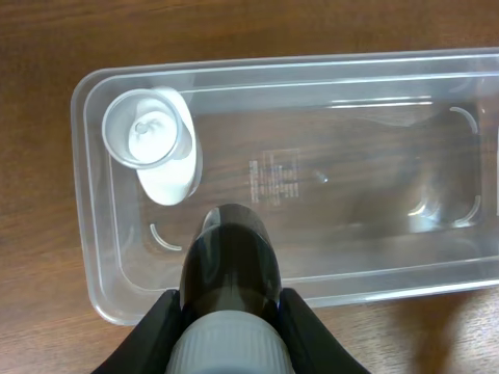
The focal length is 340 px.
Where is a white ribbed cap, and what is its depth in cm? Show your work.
Position in the image: (229, 344)
Opposite edges: (177, 342), (283, 342)
Size in the image = 283 - 177 = 106 px
Actual size: about 2.3 cm
Depth = focal length * actual size / size in the image = 340 * 2.3 / 106 = 7.4 cm
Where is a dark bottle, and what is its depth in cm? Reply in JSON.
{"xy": [231, 281], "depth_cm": 9.0}
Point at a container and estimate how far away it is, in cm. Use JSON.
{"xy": [349, 144], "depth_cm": 28.4}
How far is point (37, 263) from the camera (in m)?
0.266
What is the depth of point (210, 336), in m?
0.070
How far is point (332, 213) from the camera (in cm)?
28.4
